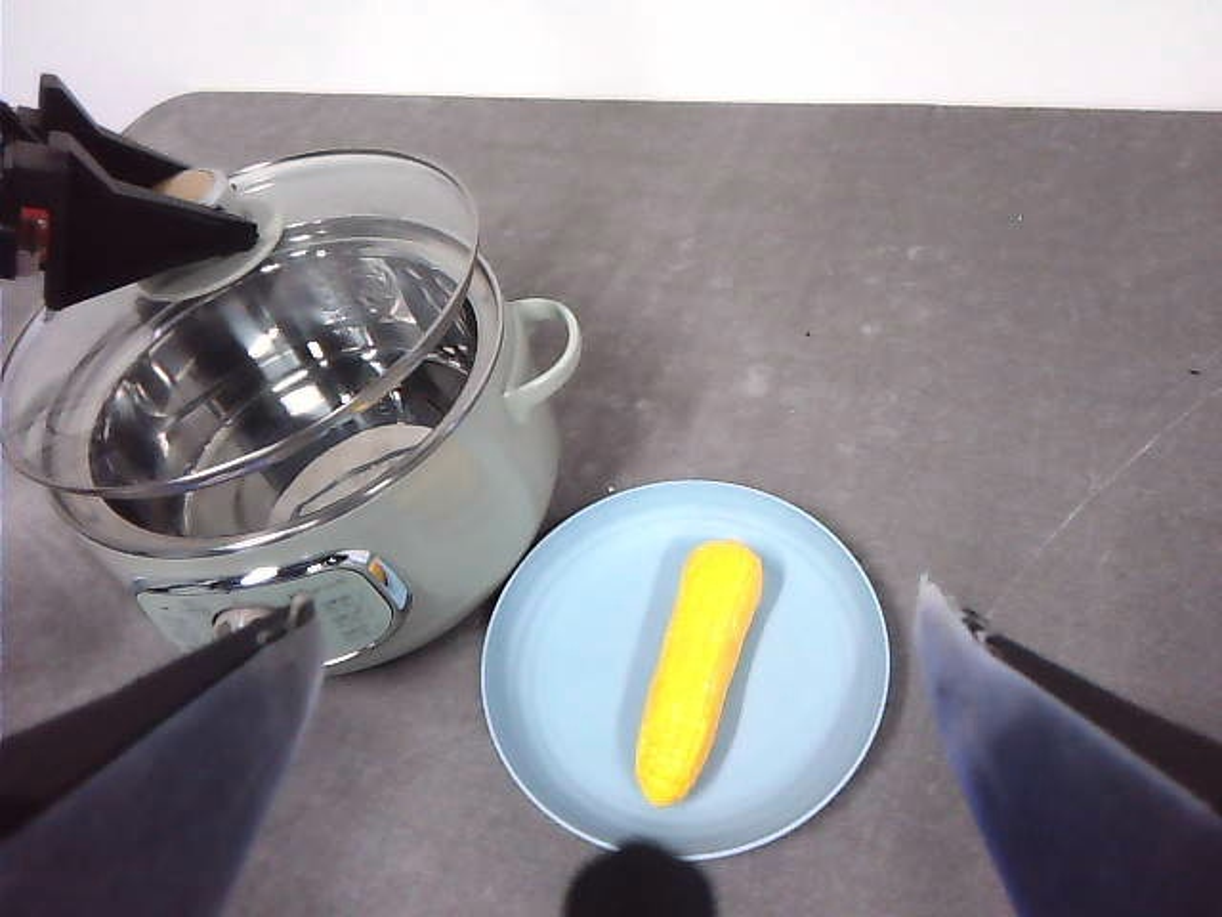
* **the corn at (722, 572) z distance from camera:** 0.43 m
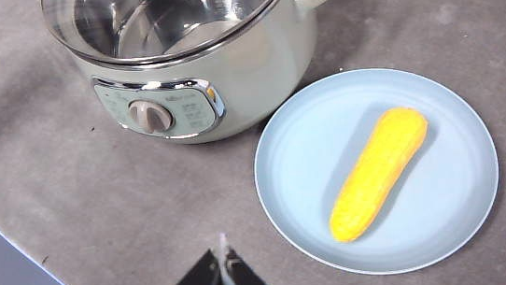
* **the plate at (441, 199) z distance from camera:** 0.36 m
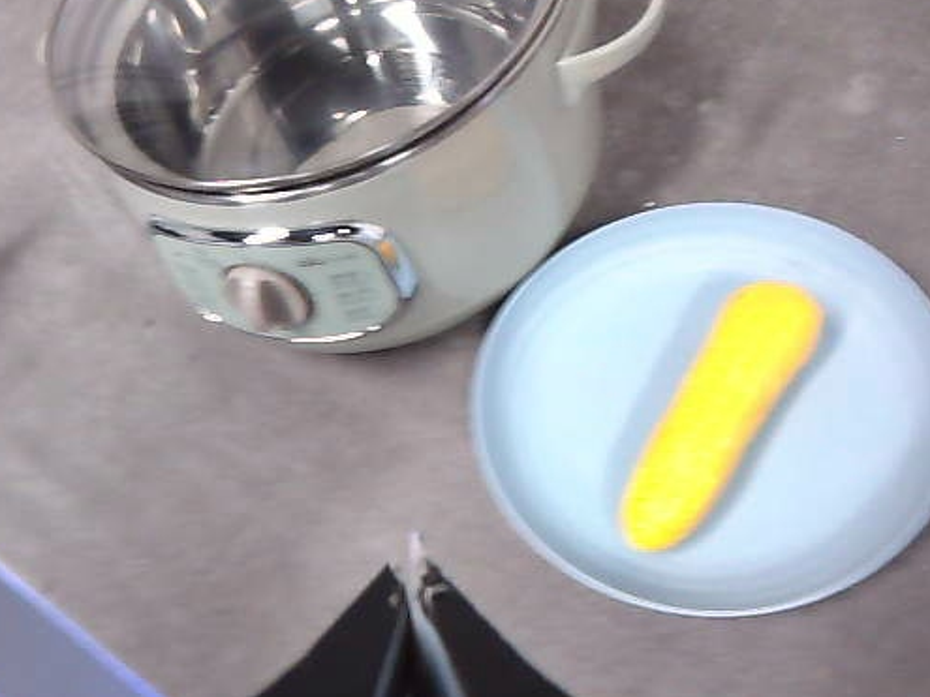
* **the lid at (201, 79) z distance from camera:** 0.46 m
